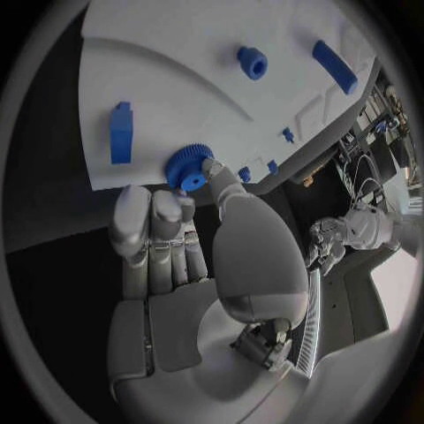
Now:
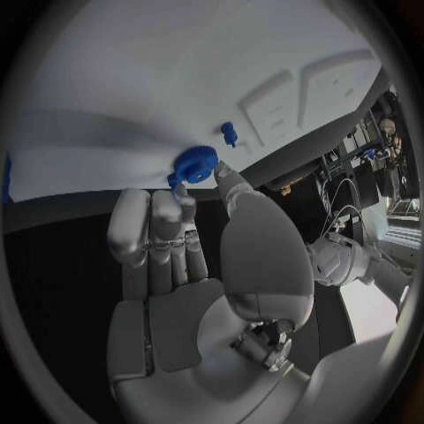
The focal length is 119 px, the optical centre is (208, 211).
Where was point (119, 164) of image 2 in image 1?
[220, 157]
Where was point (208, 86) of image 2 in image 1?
[286, 109]
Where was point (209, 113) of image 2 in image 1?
[281, 124]
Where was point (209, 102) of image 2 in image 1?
[283, 118]
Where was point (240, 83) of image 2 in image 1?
[298, 106]
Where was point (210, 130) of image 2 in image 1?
[277, 134]
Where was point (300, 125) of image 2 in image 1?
[323, 122]
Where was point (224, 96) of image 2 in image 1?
[290, 114]
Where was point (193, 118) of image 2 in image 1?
[273, 127]
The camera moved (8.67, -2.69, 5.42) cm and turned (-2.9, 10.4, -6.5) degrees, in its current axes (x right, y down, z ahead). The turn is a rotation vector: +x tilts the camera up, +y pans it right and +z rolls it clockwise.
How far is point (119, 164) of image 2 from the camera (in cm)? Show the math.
Same point in image 1: (220, 157)
Lens distortion: too large to triangulate
Depth: about 9.8 cm
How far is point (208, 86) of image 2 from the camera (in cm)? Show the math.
Same point in image 1: (286, 109)
Lens distortion: too large to triangulate
Depth: about 6.4 cm
